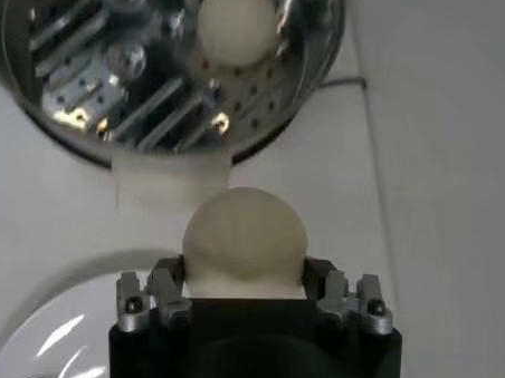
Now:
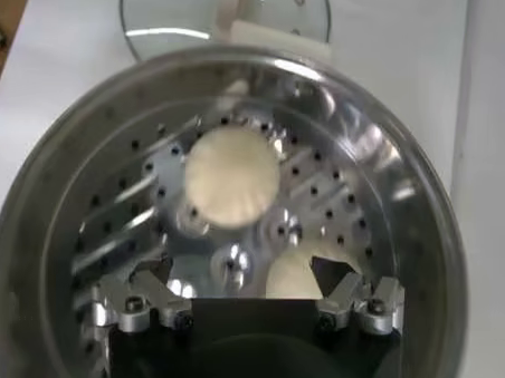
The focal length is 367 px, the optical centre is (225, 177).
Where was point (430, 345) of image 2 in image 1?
[324, 13]
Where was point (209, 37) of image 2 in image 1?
out of view
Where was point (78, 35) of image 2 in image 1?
out of view
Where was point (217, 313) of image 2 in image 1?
on the gripper
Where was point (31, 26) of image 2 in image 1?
out of view
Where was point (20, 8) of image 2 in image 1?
out of view
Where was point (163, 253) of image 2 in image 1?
[106, 27]
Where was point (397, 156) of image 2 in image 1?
out of view
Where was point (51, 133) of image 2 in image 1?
out of view
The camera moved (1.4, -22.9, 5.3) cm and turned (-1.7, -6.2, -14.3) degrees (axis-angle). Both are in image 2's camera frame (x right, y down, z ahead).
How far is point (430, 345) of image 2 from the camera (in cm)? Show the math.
In image 1: (324, 13)
Lens distortion: small
With the camera's turn undone = (324, 13) rotated by (1.7, 6.2, 14.3) degrees = (411, 29)
Disparity in y = 29 - 345 = -316 px
Pixels from centre = 29 - 177 = -148 px
Depth = (focal length * move down - pixels from centre * move ahead) / disparity = (367 * (-22.9) - (-148) * 5.3) / (-316) = (-8404.3 - (-784.4)) / (-316) = -7619.9 / (-316) = 24.1 cm
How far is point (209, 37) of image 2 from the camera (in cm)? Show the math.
In image 1: out of view, so can't triangulate
Depth by eye: about 48.3 cm
